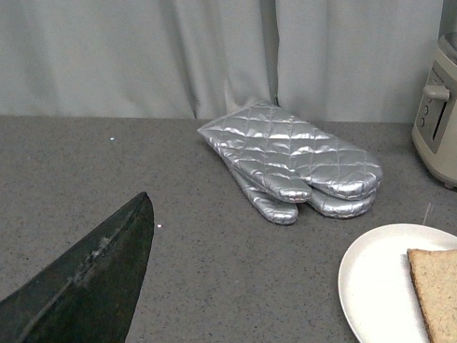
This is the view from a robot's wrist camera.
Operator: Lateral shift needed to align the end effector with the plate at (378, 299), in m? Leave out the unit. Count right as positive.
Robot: +0.105
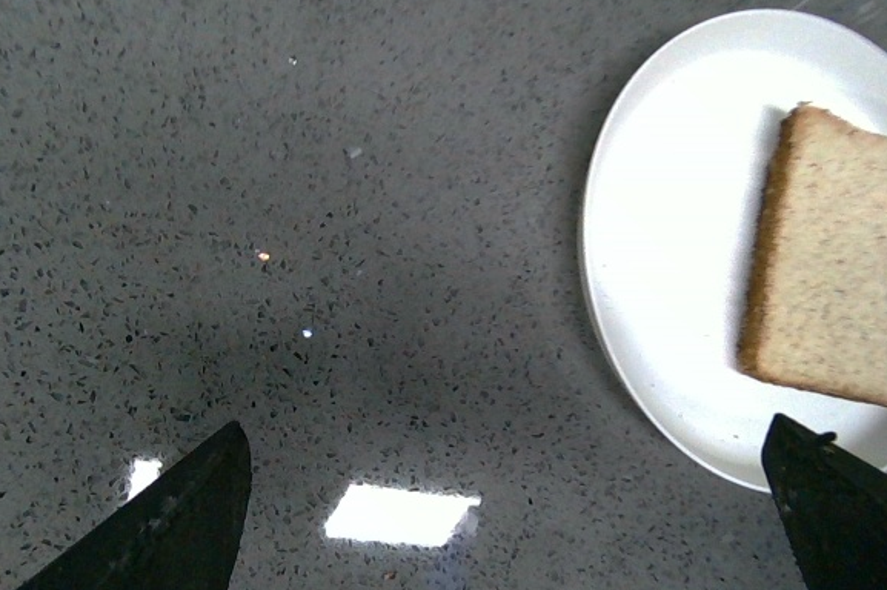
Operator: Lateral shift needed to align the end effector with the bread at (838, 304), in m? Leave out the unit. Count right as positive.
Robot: +0.144
